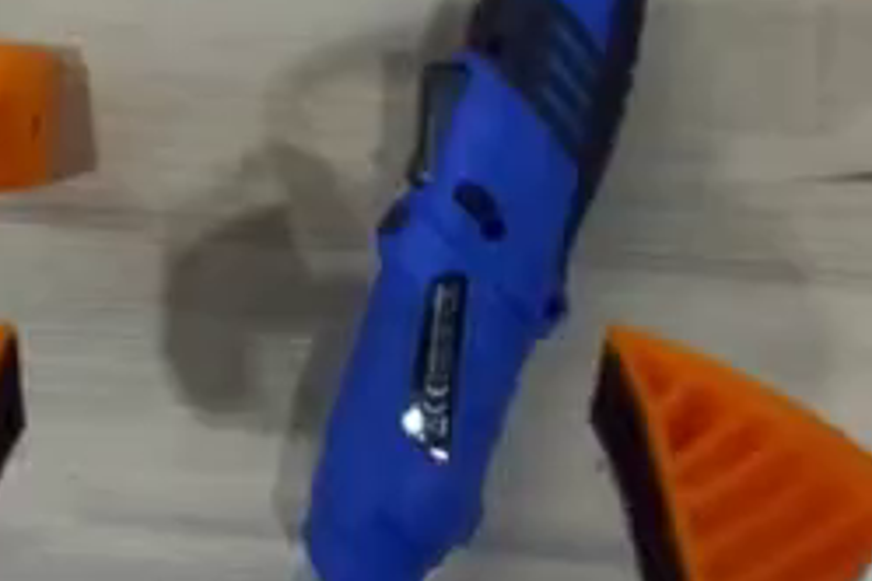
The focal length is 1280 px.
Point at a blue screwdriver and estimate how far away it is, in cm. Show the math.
Location: (485, 299)
Edges: (376, 251), (563, 310)
Span in the image = √((563 - 376)² + (310 - 251)²) = 196 px
True span ≈ 5.3 cm
Distance from the camera = focal length · true span / span in the image = 1280 · 5.3 / 196 = 34.6 cm
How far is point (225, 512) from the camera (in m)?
0.39
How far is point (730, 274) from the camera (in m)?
0.38
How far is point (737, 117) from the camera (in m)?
0.37
